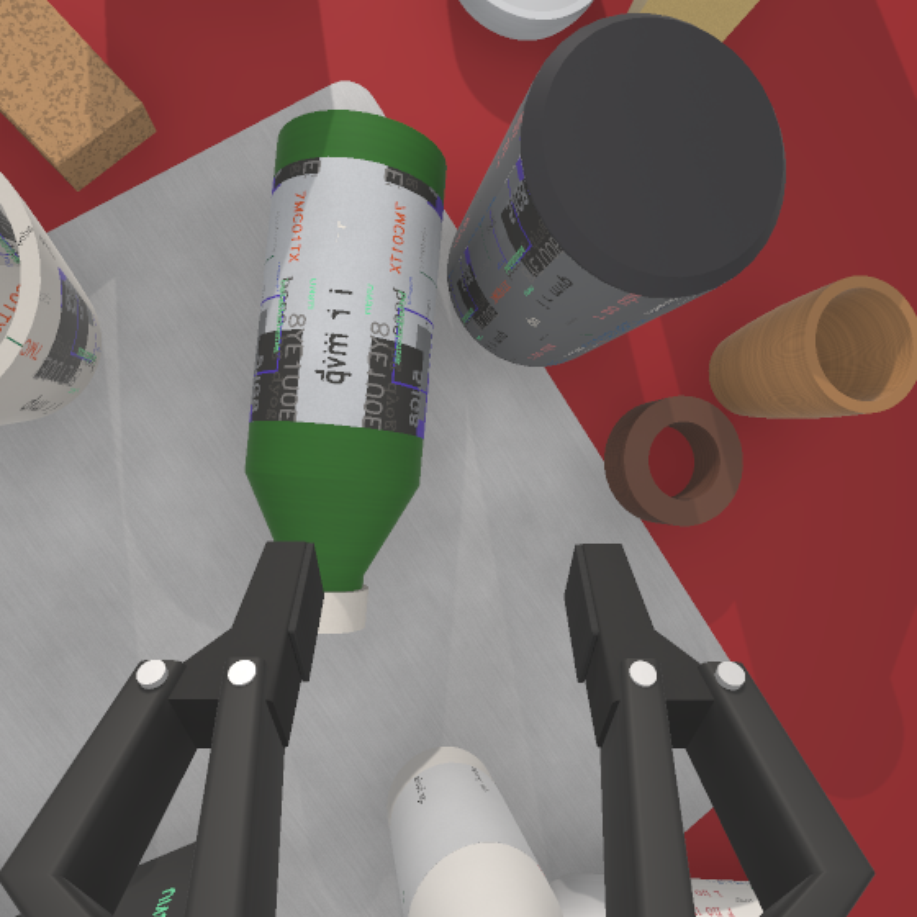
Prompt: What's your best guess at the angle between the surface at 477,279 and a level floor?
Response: Approx. 90°.

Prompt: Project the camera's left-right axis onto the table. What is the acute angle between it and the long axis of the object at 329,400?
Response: Approx. 85°.

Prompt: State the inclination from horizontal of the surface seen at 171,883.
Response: Approx. 90°.

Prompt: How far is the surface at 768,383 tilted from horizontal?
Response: Approx. 87°.

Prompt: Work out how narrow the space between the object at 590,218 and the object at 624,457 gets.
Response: Approx. 0.032 m.

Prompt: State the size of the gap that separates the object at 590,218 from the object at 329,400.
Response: Approx. 0.007 m.

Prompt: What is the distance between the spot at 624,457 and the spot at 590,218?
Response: Approx. 0.119 m.

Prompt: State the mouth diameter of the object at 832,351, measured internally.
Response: Approx. 0.040 m.

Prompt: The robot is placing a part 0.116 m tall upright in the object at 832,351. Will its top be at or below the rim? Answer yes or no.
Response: No.

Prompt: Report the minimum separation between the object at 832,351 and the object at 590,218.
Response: Approx. 0.046 m.

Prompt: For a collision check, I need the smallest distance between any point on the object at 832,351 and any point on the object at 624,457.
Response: Approx. 0.010 m.

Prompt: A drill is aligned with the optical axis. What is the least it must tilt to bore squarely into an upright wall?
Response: Approx. 79°.

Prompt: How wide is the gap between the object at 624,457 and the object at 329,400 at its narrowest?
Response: Approx. 0.083 m.

